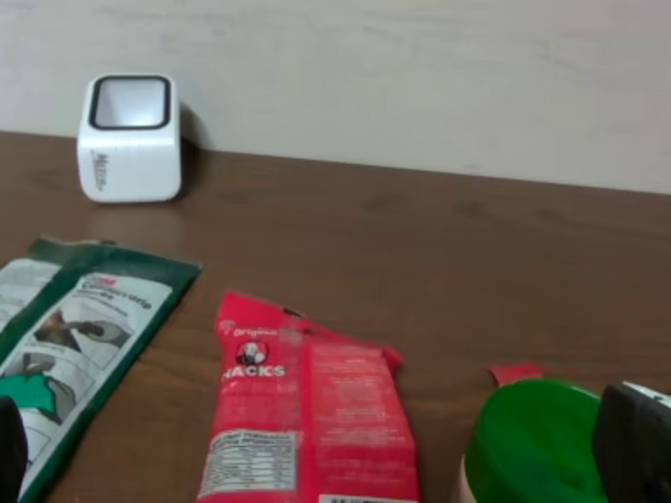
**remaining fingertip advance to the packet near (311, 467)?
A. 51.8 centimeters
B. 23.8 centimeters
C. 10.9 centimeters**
C. 10.9 centimeters

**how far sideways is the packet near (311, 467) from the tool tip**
right by 0.4 centimeters

